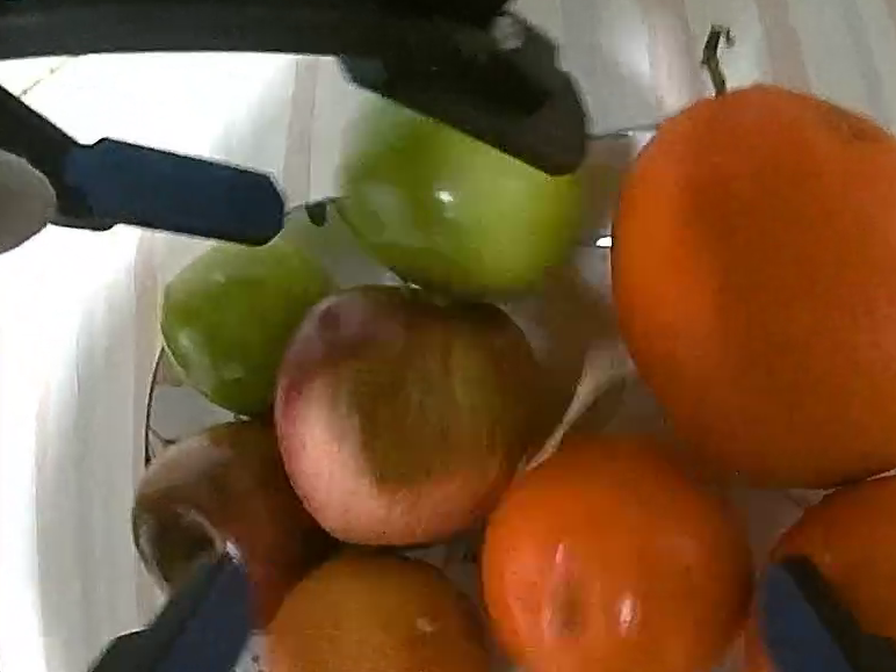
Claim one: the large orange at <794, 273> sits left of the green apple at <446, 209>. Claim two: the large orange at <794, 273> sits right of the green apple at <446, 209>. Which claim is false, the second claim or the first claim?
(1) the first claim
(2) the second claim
(1)
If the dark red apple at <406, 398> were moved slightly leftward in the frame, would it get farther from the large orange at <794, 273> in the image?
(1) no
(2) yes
(2)
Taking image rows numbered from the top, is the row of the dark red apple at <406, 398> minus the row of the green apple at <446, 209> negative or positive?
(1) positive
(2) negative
(1)
